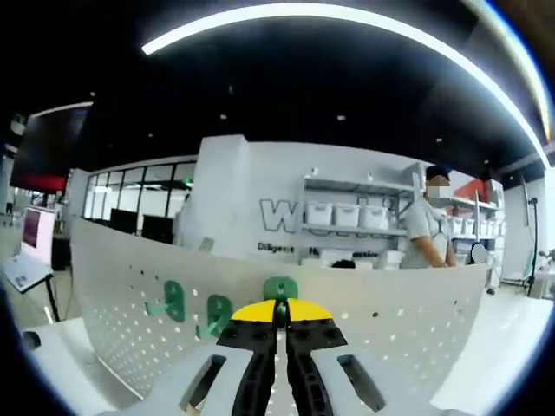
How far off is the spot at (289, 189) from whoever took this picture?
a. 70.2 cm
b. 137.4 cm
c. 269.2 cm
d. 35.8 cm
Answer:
c. 269.2 cm
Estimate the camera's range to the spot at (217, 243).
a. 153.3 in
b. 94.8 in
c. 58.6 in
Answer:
b. 94.8 in
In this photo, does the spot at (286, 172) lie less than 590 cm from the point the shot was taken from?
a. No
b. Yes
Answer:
b. Yes
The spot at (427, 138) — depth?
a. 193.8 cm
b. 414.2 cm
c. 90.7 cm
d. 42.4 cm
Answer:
a. 193.8 cm
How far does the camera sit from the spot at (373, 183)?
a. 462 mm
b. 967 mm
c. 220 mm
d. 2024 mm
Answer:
d. 2024 mm
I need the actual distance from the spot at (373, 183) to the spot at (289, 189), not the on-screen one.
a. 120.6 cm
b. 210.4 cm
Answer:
a. 120.6 cm
